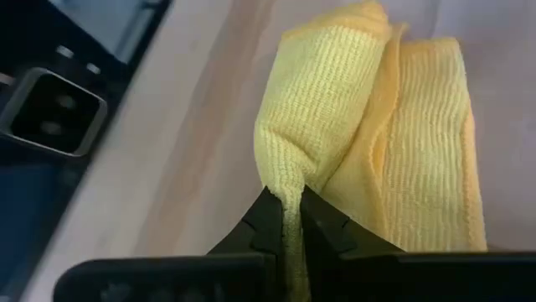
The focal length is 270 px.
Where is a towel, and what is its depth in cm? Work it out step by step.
Pixel: (365, 125)
Edges: (258, 170), (471, 116)
Span in pixels = sqrt((471 - 258)^2 + (170 - 116)^2) = 220 px
Real span ≈ 7.9 cm
Distance = focal length * real span / span in pixels = 270 * 7.9 / 220 = 9.7 cm
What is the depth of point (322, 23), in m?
0.103
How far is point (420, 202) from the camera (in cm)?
9.3
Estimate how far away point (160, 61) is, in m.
0.186
